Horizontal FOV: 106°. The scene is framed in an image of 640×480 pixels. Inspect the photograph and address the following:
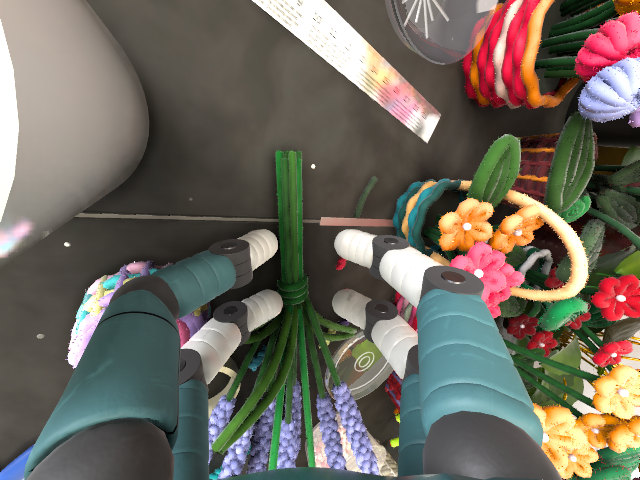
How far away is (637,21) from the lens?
0.319ft

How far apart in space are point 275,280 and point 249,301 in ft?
0.112

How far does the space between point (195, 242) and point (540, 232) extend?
1.031 feet

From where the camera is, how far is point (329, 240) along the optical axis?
0.168 metres

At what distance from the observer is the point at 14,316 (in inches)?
4.22

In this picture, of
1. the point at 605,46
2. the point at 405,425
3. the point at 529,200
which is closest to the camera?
the point at 405,425

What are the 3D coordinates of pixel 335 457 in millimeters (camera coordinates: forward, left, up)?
(179, -11, -159)

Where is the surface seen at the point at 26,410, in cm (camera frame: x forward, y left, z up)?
(12.2, 14.7, -8.5)

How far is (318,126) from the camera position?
137 mm

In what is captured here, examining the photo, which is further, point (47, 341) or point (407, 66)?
point (407, 66)

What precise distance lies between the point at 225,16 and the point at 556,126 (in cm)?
30.9

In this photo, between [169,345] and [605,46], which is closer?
[169,345]

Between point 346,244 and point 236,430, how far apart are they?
0.108 m

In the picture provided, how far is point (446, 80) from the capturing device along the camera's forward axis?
0.165 metres

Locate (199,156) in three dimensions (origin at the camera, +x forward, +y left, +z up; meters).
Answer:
(0.117, 0.058, 0.040)

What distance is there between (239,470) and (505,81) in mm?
292

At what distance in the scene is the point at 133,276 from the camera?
113 mm

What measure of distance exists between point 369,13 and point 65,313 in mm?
213

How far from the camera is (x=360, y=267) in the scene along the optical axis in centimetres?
19.1

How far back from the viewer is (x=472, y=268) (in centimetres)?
13.1

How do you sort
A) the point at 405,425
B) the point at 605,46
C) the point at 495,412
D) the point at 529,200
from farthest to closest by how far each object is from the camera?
1. the point at 529,200
2. the point at 605,46
3. the point at 405,425
4. the point at 495,412

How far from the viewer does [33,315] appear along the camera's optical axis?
110 mm

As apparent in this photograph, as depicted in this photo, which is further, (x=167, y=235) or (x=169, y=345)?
(x=167, y=235)
